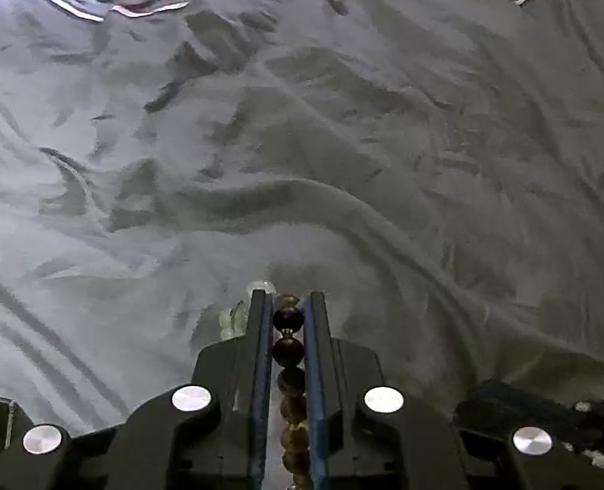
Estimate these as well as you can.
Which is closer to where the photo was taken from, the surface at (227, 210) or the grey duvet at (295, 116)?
The surface at (227, 210)
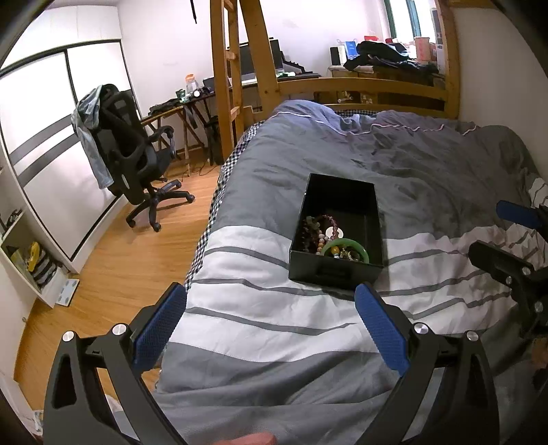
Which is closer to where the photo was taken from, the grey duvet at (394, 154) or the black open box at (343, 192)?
The black open box
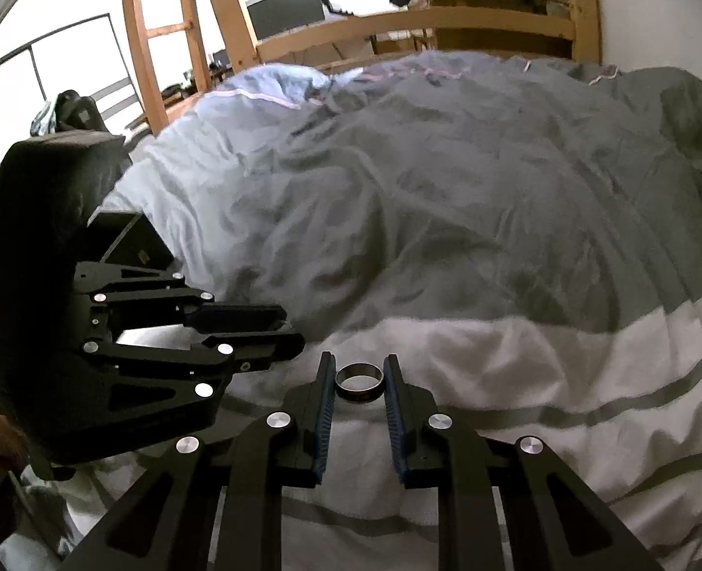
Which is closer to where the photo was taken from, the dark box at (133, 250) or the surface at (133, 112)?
The dark box at (133, 250)
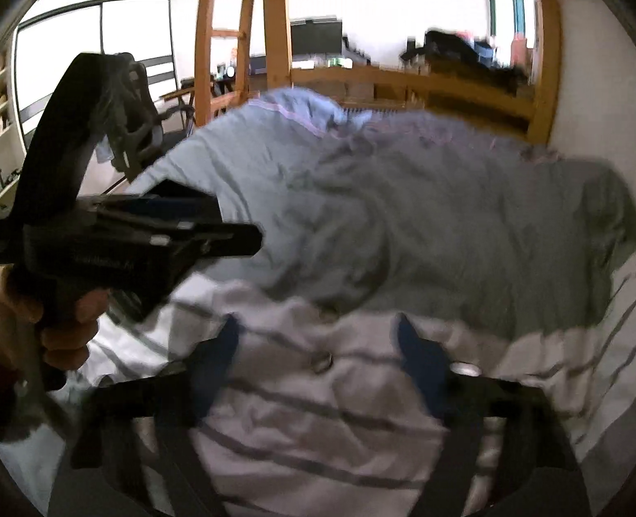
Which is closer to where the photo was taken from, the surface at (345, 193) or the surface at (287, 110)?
The surface at (345, 193)
